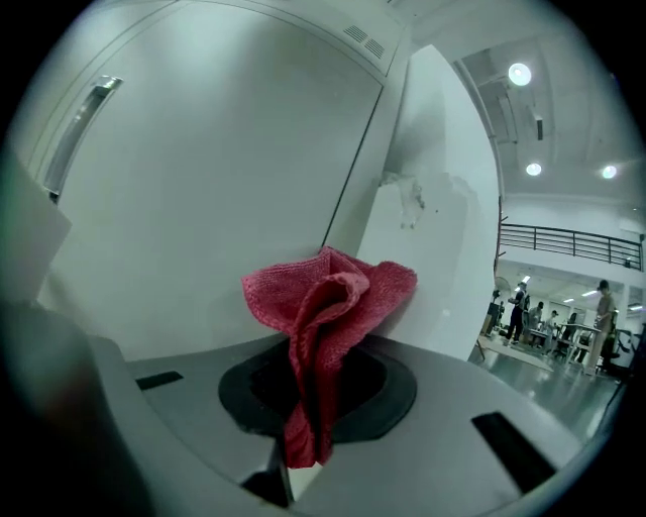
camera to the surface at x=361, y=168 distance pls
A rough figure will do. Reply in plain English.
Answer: The estimated depth of the surface at x=361, y=168 from the camera is 114 millimetres.
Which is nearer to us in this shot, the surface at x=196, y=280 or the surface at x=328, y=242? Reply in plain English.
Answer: Of the two, the surface at x=196, y=280 and the surface at x=328, y=242, the one nearest the camera is the surface at x=196, y=280.
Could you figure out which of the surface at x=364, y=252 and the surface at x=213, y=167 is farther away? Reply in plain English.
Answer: Given the surface at x=364, y=252 and the surface at x=213, y=167, the farther one from the lens is the surface at x=364, y=252.
